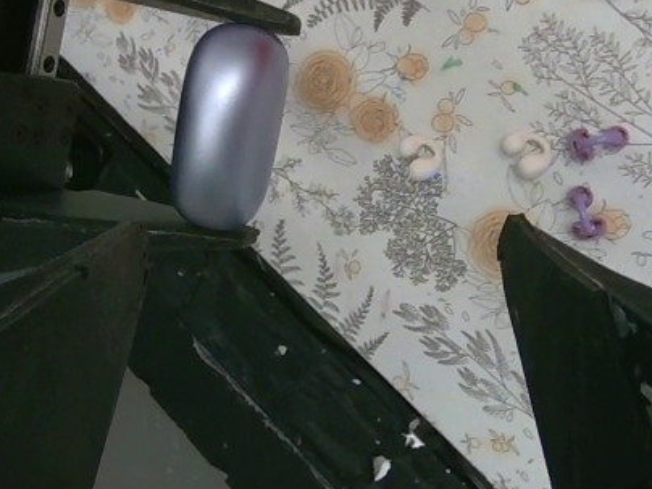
| the lavender oval case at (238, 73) side relative to gripper (left/right) | Left |
| fingertips to the lavender oval case along approach axis | 4.9 cm |
